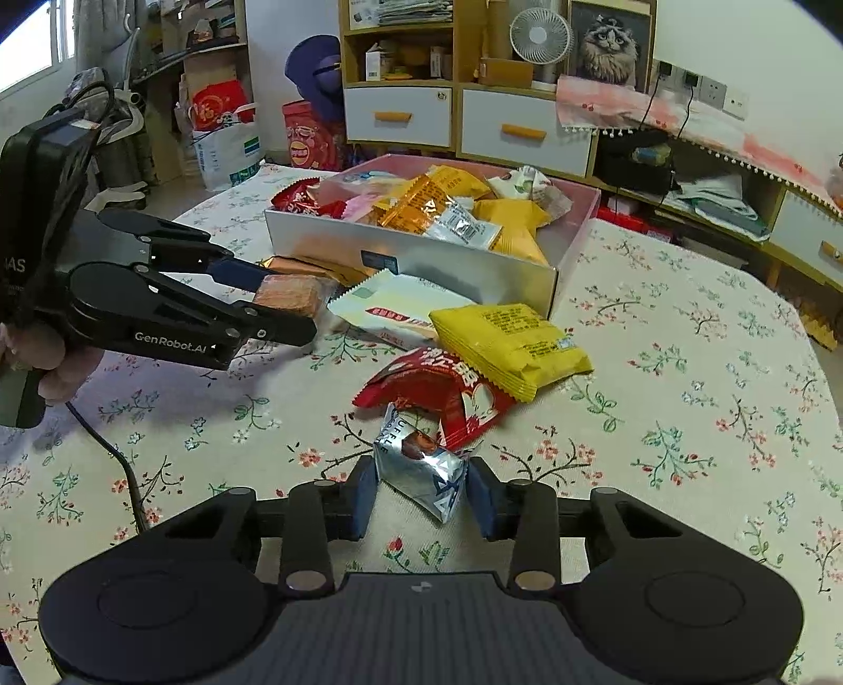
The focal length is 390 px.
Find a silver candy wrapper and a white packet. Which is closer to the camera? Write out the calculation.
Silver candy wrapper: at (421, 474), depth: about 13.5 cm
White packet: at (390, 311), depth: about 23.6 cm
Depths: 13.5 < 23.6
Answer: silver candy wrapper
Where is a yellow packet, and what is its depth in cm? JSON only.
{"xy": [508, 345], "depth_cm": 17.1}
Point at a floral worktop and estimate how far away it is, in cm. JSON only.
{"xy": [685, 395], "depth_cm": 20.7}
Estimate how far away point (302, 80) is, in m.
1.006
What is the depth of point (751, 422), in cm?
18.9
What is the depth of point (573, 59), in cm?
83.2
